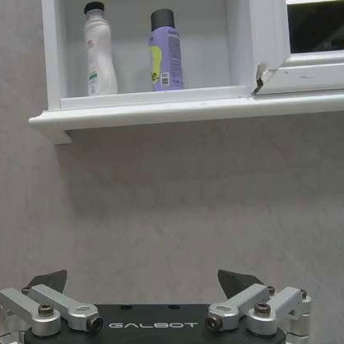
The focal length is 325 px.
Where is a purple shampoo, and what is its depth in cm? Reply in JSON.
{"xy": [164, 51], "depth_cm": 44.7}
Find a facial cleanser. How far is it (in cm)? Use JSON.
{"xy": [98, 51], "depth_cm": 46.6}
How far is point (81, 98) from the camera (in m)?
0.441
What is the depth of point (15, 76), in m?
0.546
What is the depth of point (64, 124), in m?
0.426
